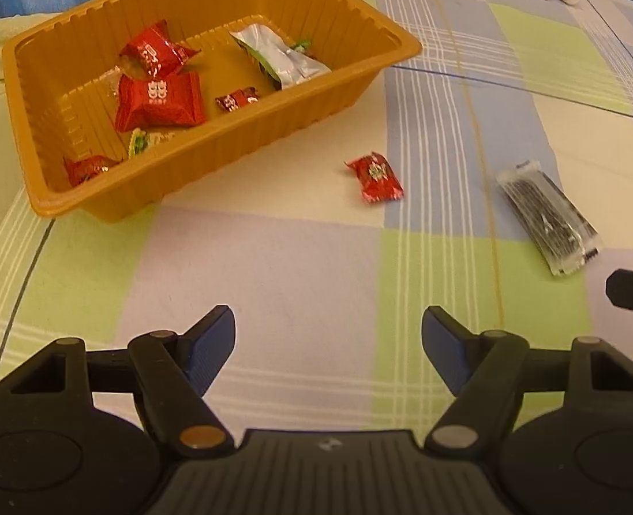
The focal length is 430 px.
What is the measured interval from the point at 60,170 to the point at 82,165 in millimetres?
20

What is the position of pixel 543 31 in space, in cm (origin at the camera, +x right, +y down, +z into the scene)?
(27.9, -27.0, 42.1)

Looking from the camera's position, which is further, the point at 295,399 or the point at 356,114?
the point at 356,114

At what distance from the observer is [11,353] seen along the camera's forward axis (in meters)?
0.21

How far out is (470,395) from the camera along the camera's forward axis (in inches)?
2.90

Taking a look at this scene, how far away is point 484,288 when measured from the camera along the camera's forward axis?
0.837ft

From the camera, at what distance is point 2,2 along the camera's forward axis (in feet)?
2.42

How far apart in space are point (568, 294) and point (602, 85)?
0.951ft

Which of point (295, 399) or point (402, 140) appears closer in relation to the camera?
point (295, 399)

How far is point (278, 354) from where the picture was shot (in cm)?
22.9

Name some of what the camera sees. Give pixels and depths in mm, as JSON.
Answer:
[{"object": "counter", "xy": [254, 260], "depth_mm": 255}, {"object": "orange tray", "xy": [225, 150], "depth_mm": 264}, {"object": "silver-green packet", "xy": [280, 60], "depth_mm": 308}]

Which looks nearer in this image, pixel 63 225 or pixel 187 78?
pixel 63 225

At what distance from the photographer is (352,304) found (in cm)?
24.6

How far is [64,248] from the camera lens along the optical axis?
0.811 ft

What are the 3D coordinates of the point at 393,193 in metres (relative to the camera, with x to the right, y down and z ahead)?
(0.050, -0.042, 0.276)

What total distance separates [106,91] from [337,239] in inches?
9.28

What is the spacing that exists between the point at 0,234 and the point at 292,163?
0.722 feet

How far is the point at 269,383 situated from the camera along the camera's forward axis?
0.724ft
